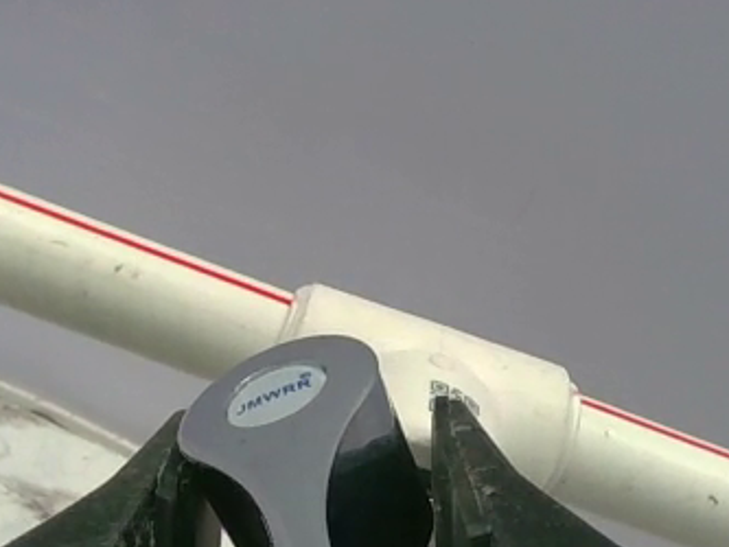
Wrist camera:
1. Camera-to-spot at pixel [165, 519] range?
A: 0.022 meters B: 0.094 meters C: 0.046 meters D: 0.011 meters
B
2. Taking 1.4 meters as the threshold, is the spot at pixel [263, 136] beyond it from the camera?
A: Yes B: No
B
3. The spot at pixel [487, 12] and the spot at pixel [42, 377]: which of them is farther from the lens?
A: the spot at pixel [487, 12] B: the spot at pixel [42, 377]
B
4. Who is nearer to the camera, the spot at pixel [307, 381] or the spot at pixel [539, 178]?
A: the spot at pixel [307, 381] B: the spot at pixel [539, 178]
A
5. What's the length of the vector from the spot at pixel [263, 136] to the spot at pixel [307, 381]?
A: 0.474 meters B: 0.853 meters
A
